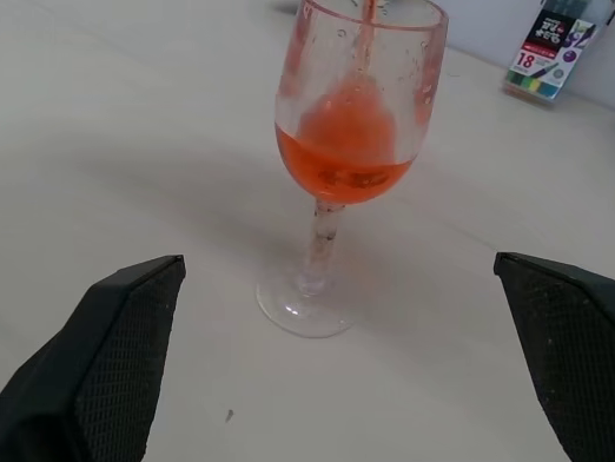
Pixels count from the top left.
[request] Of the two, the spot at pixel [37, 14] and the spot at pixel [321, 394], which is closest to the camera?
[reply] the spot at pixel [321, 394]
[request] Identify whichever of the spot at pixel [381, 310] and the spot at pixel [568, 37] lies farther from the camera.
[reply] the spot at pixel [568, 37]
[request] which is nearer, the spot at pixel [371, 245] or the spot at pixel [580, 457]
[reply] the spot at pixel [580, 457]
